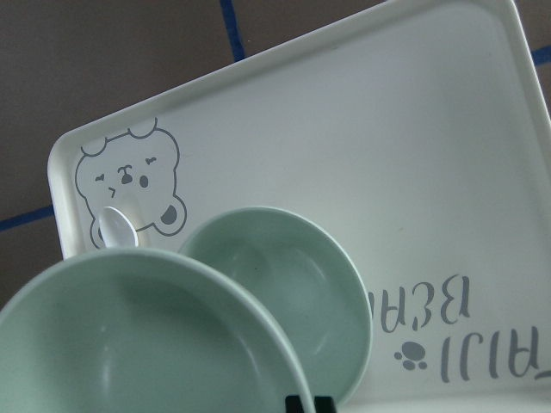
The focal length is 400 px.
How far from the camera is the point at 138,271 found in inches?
7.42

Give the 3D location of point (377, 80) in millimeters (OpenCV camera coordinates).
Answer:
(68, -85, 270)

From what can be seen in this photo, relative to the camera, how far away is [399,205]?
0.265 m

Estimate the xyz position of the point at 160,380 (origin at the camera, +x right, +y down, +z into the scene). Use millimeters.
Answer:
(-56, 84, 191)

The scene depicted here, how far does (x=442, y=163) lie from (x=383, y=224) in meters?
0.054

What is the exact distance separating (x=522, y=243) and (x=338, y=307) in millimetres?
119

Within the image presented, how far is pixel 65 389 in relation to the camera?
7.37 inches

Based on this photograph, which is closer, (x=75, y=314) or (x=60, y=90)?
(x=75, y=314)

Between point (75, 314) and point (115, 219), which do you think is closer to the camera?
point (75, 314)

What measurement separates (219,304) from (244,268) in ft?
0.245

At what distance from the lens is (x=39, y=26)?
0.378m

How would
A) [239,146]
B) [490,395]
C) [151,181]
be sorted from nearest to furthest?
[490,395], [239,146], [151,181]

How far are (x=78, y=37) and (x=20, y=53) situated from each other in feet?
0.246

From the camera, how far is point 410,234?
0.263m

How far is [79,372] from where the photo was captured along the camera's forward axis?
19.0cm

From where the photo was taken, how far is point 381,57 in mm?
268

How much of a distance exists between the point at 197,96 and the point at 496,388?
0.291 m

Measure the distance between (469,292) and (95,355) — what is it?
218 millimetres

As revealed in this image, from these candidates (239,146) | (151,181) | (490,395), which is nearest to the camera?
(490,395)

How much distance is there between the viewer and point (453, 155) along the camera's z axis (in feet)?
0.832

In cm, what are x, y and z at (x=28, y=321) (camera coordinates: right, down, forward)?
(-11.3, 5.3, 18.1)

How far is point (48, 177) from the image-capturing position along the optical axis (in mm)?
360
